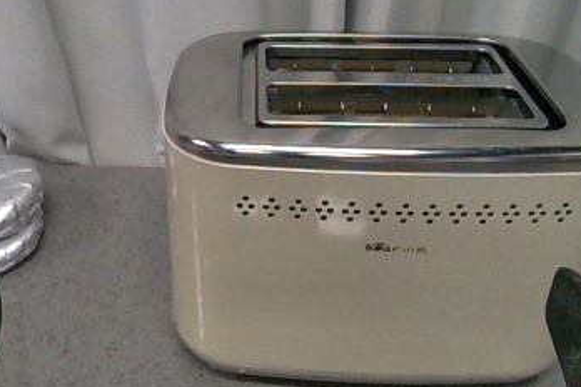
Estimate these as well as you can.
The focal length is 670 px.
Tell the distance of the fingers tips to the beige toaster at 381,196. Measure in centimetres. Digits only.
24.1
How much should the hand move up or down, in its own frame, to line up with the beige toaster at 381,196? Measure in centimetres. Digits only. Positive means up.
-12.0
